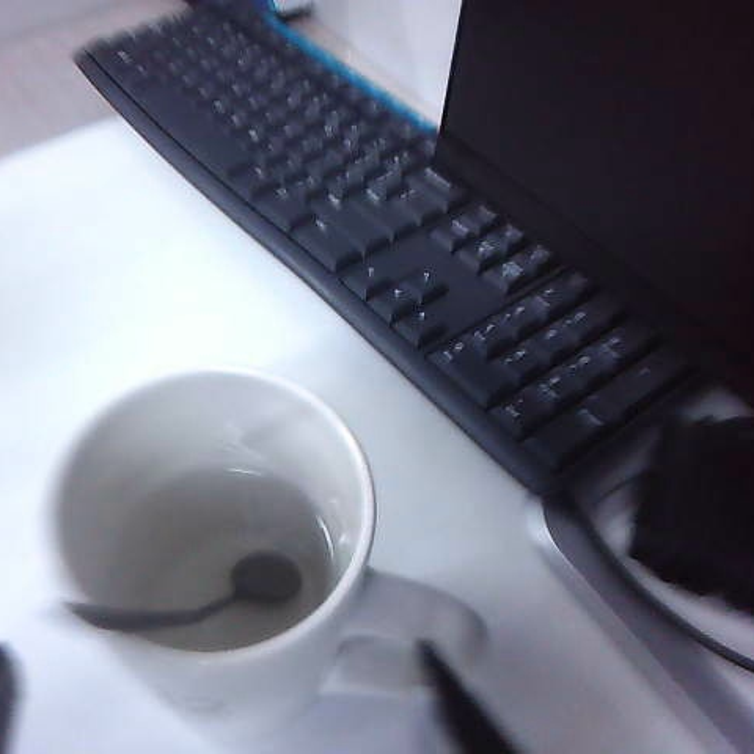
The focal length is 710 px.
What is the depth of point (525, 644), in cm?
27.4
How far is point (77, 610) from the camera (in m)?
0.164
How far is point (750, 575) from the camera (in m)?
0.258
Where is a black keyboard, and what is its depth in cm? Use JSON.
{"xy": [530, 354], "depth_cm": 32.0}
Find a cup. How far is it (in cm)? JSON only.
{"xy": [208, 467], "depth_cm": 22.2}
